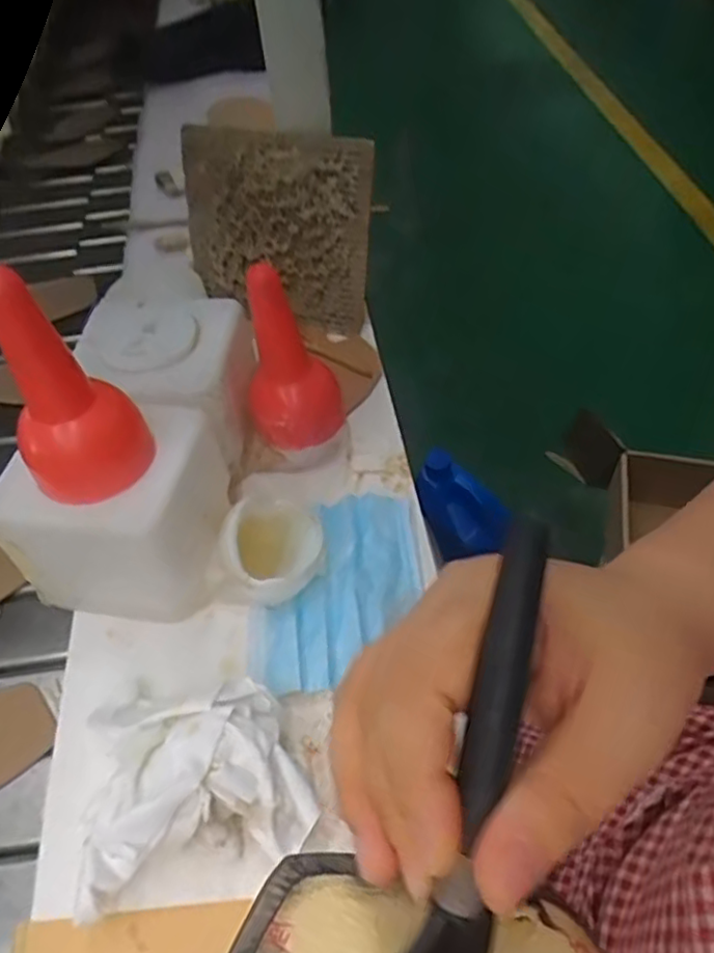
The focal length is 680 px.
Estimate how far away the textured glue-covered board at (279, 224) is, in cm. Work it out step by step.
Edges: (326, 134), (328, 333)
Actual span: about 17.7 cm
Span in the image = sqrt((328 - 326)^2 + (333 - 134)^2) = 199 px
Distance = focal length * actual span / span in the image = 680 * 17.7 / 199 = 60.5 cm
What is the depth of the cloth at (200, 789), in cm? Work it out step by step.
Edges: (77, 880), (318, 803)
Actual span: about 14.1 cm
Span in the image = sqrt((318 - 77)^2 + (880 - 803)^2) = 253 px
Distance = focal length * actual span / span in the image = 680 * 14.1 / 253 = 37.9 cm
